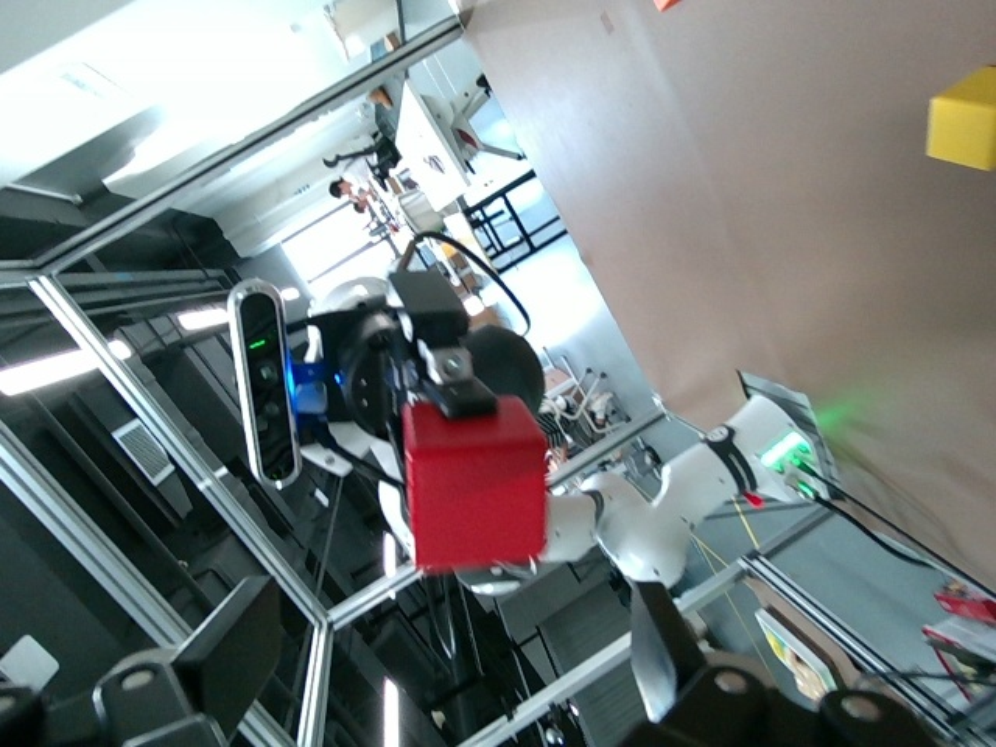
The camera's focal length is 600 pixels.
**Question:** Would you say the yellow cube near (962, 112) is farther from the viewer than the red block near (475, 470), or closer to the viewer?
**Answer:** farther

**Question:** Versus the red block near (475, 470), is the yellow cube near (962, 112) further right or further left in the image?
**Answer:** right

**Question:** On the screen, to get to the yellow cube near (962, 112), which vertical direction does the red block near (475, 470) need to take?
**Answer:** up

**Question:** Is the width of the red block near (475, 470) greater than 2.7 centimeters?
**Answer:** Yes

